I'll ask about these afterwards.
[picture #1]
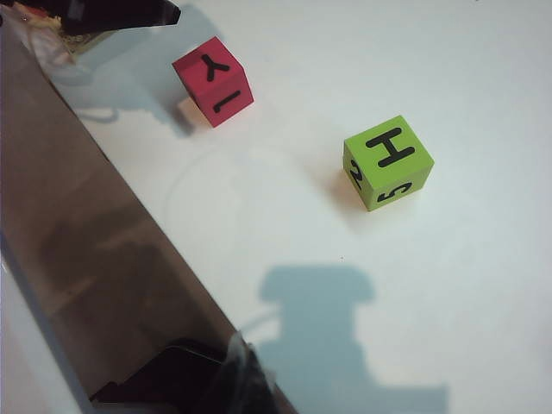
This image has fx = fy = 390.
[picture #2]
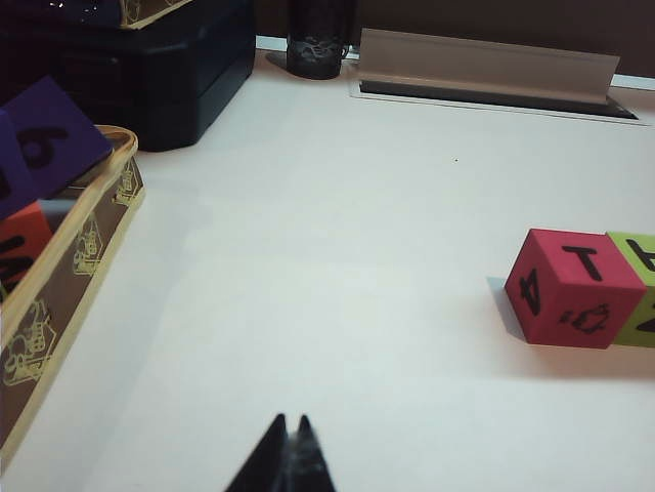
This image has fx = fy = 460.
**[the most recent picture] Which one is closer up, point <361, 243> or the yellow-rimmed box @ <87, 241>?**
the yellow-rimmed box @ <87, 241>

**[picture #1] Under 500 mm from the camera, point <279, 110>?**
yes

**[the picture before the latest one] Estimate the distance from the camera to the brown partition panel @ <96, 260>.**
Close to 1186 mm.

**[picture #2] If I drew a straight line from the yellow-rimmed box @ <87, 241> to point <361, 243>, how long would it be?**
It's about 179 mm.

